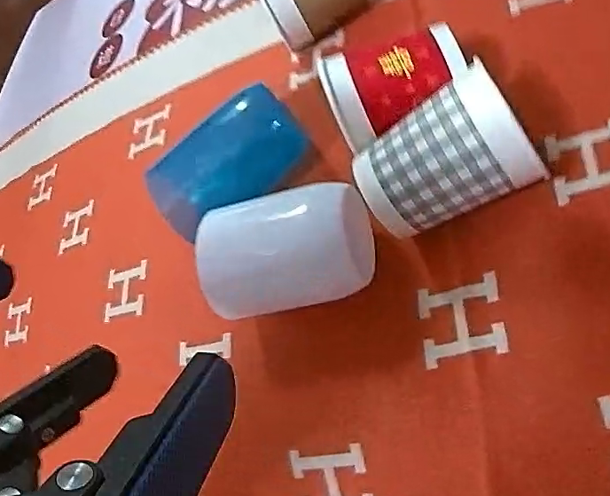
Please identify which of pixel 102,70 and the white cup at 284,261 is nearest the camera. Should be the white cup at 284,261.
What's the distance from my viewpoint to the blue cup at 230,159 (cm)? I'd estimate 34.8 centimeters.
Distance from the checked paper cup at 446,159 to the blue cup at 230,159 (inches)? I'd say 5.9 inches.
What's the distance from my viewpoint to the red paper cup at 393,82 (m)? It's roughly 0.292 meters from the lens.
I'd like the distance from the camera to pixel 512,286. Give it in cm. 27.7 centimeters.
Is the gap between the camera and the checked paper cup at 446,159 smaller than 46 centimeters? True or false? true
